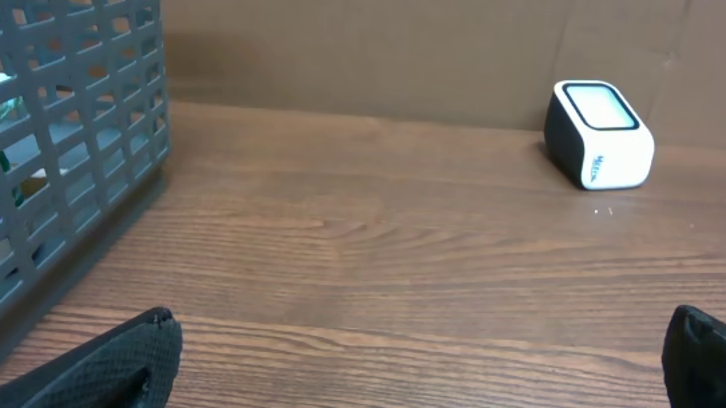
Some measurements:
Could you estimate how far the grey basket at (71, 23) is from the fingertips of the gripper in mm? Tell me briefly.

That's about 288 millimeters.

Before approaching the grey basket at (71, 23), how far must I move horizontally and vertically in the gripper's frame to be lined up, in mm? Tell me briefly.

Go 202 millimeters left and 43 millimeters up.

